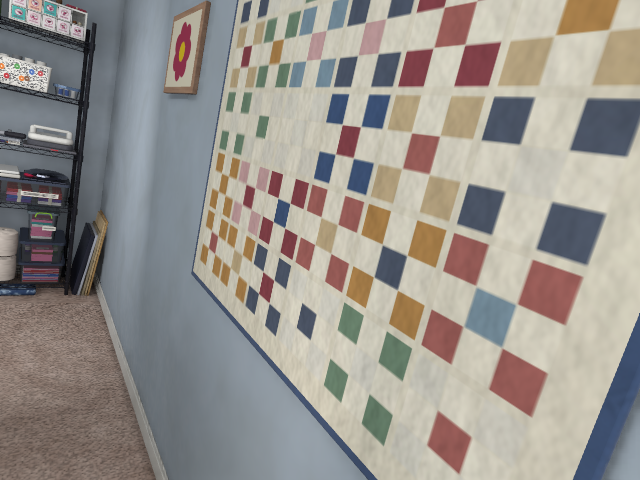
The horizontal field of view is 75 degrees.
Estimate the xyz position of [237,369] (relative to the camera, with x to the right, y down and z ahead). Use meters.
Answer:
(-0.221, 0.347, 1.109)

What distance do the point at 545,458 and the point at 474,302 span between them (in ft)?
0.604

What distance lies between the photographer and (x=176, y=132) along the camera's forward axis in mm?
1708

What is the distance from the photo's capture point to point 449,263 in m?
0.569

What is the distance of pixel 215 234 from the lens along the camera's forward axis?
4.128ft

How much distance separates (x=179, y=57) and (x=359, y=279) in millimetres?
1401

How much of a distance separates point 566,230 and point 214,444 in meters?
1.119

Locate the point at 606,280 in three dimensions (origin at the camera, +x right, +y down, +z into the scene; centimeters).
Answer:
(28.8, 4.1, 41.6)

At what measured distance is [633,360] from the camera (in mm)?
394

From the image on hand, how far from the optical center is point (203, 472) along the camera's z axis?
49.24 inches

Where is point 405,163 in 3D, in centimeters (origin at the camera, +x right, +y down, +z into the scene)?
(13.4, -12.0, 64.7)

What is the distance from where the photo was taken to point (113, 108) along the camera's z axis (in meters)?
3.043

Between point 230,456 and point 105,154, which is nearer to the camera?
point 230,456

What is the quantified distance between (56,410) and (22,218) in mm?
1772

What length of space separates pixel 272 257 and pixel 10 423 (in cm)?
154.0

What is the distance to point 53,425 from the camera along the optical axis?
1735 mm

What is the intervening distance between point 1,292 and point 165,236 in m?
1.725

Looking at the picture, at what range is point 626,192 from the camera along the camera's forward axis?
16.04 inches

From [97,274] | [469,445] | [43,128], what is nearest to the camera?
[469,445]

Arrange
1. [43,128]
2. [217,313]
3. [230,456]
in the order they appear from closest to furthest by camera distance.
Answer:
1. [230,456]
2. [217,313]
3. [43,128]

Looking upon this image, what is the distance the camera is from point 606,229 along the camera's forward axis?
16.50 inches

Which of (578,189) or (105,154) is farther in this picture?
(105,154)

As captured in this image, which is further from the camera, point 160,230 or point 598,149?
point 160,230
